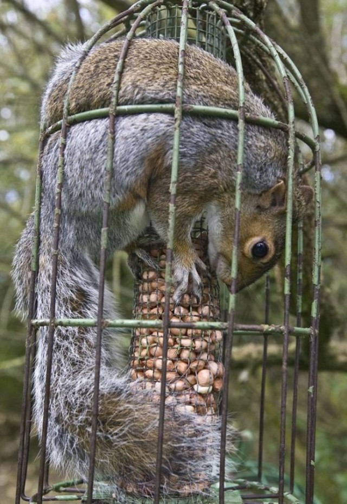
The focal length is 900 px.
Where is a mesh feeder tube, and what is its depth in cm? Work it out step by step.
Pixel: (182, 346)
Edge pixels: (161, 244), (196, 492)
Size in pixels = sqrt((196 - 161)**2 + (492 - 244)**2) = 250 px
Real size ~ 15.5 cm
Depth = focal length * real size / size in pixels = 900 * 15.5 / 250 = 55.8 cm
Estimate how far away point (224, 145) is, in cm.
56.6
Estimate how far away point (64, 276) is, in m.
0.581
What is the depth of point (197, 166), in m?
0.563
